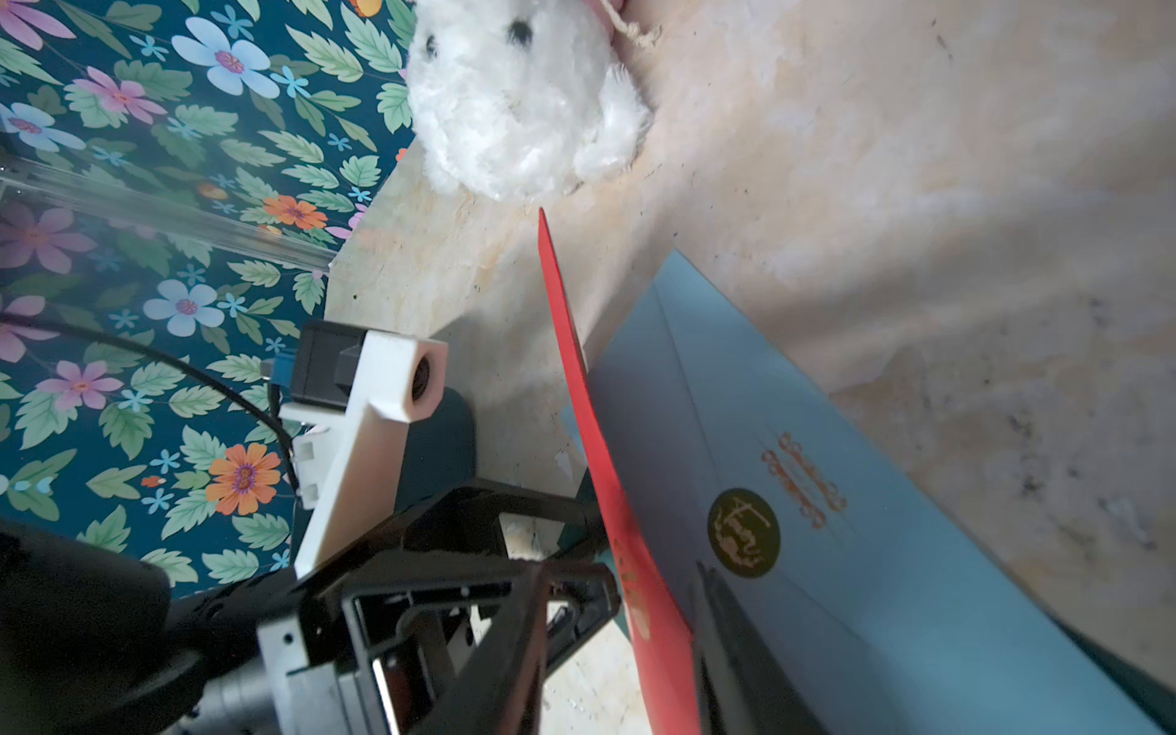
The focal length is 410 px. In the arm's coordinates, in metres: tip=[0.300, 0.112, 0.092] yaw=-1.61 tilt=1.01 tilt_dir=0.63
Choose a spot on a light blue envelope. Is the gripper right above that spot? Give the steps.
Light blue envelope: at (827, 509)
Where the gripper would land: (766, 550)
Offset right in the picture: about 0.022 m
Offset up in the picture: about 0.015 m
Picture right, in the arm's axes = (cos(yaw), sin(yaw)) = (cos(-1.61), sin(-1.61)) = (-0.039, -0.999)
Picture up, in the arm's axes = (-sin(yaw), cos(yaw)) = (0.999, -0.039)
Move = offset right * picture right + offset up * picture up = 0.022 * (-0.039, -0.999) + 0.015 * (0.999, -0.039) = (0.014, -0.023) m
Goal = tip + move = (0.300, 0.112) + (0.014, -0.023) = (0.314, 0.089) m
Length of the move = sqrt(0.014^2 + (-0.023)^2) = 0.027 m
Lined up (within 0.02 m)? 0.027 >= 0.02, so no
